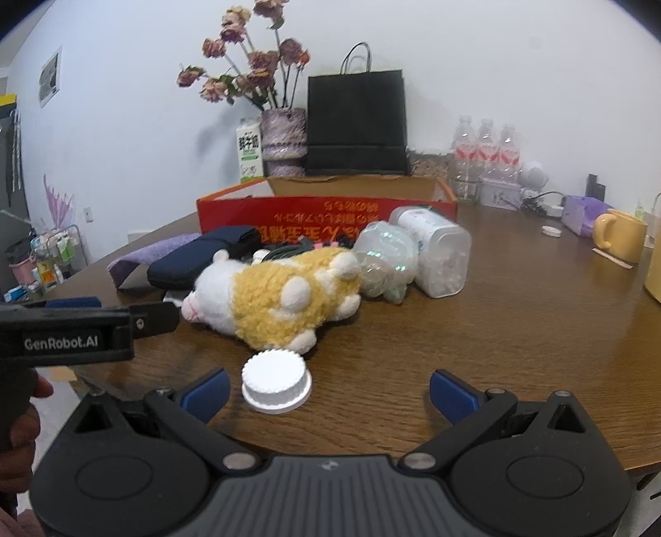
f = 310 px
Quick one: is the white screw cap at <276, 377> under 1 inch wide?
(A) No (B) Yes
A
